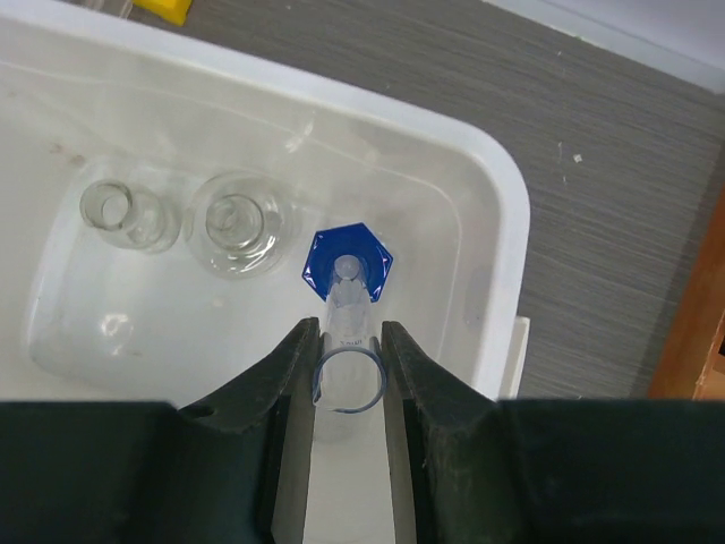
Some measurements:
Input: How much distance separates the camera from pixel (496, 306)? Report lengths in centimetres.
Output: 19.6
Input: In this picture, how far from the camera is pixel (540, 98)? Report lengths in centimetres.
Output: 39.2
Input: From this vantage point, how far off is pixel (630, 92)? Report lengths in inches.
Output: 15.7
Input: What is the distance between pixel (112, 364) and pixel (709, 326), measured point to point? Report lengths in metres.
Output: 0.475
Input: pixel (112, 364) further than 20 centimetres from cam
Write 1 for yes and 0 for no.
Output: 1
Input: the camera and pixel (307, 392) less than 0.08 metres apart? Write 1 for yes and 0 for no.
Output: 0
